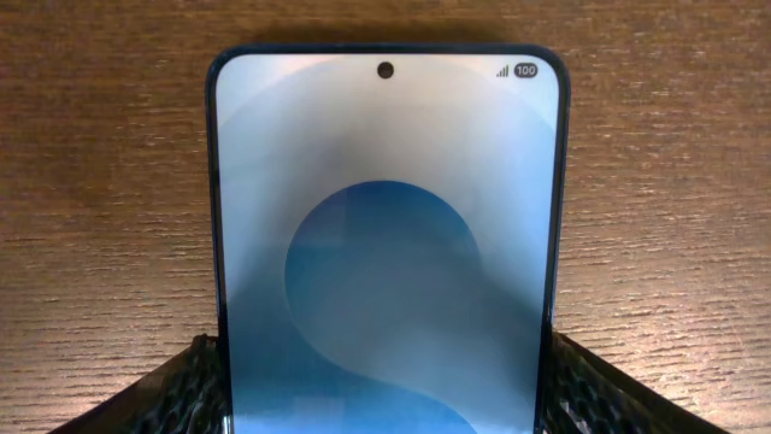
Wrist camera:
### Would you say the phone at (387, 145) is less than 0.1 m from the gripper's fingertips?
yes

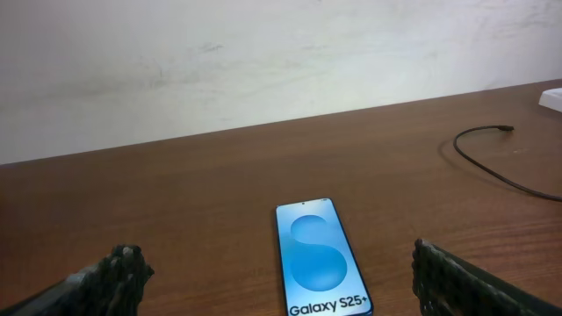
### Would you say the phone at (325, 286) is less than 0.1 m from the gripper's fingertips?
no

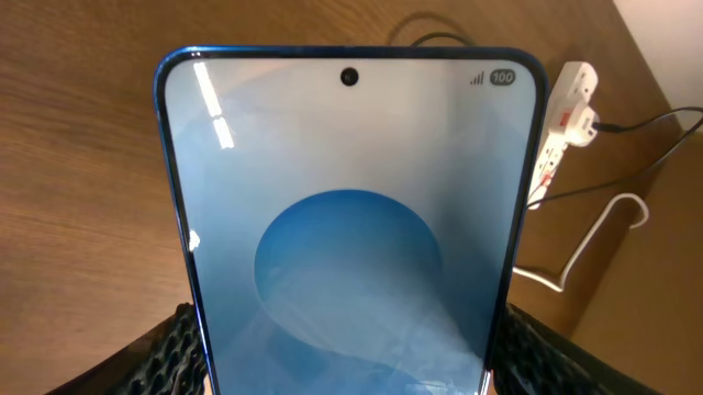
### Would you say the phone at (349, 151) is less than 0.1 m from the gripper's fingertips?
yes

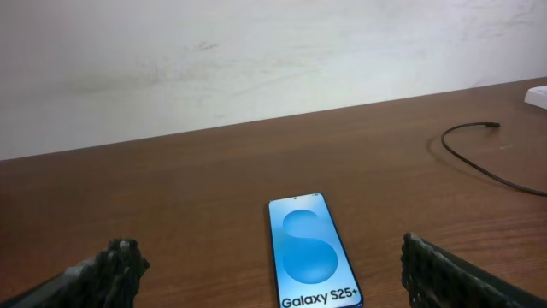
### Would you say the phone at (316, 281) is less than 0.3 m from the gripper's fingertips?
yes

